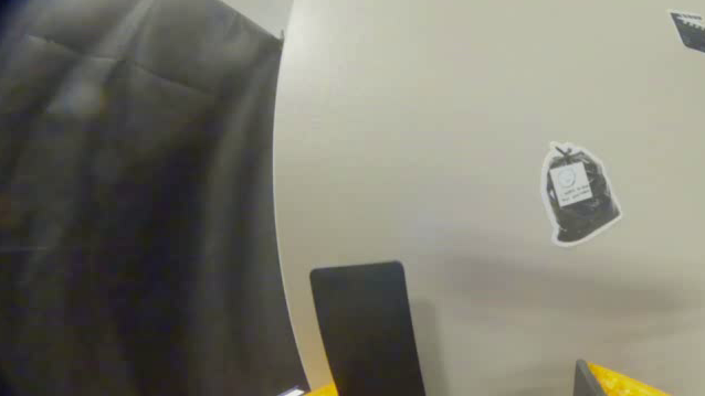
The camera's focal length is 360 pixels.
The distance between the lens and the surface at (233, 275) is 823 millimeters.
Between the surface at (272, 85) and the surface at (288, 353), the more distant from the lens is the surface at (272, 85).
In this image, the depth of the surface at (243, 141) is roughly 918 millimeters.
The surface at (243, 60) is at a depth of 932 millimeters.
